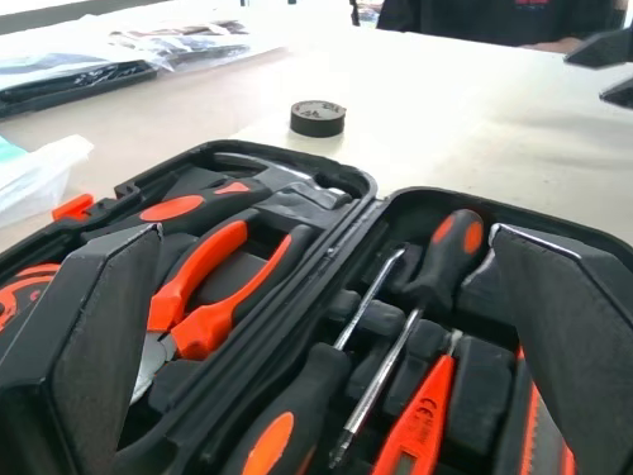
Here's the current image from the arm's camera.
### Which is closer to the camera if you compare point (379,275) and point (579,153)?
Point (379,275)

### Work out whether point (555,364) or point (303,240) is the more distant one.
Point (303,240)

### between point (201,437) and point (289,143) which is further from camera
Point (289,143)

